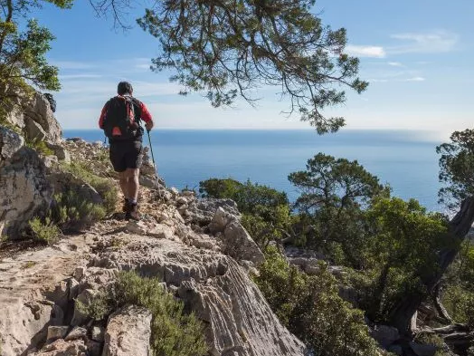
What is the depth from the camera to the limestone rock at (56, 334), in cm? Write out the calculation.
Opposite edges: (47, 332), (68, 332)
Actual span parallel to the image plane ≈ 23.0 cm
Span in pixels = 68 - 47 = 21 px
Focal length ≈ 350 px
Distance from the camera = focal length * actual span / span in pixels = 350 * 23.0 / 21 = 383.3 cm
